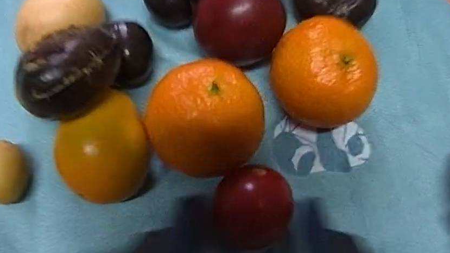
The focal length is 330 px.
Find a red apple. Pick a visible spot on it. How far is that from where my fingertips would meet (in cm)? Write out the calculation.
Where the fingertips would meet: pixel (246, 206), depth ≈ 13.1 cm
Red apple: pixel (254, 205), depth ≈ 10.7 cm
Forward = object depth − fingertip depth = 10.7 − 13.1 = -2.4 cm
Right of the fingertips ≈ 0.3 cm
Down from the fingertips ≈ -0.7 cm
Distance = √(forward² + right² + down²) = √((-2.4)² + 0.3² + (-0.7)²) = 2.5 cm
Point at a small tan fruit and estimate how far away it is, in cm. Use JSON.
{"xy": [1, 163], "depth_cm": 10.7}
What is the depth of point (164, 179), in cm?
13.1
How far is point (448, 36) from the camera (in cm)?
18.0
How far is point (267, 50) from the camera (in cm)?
13.4
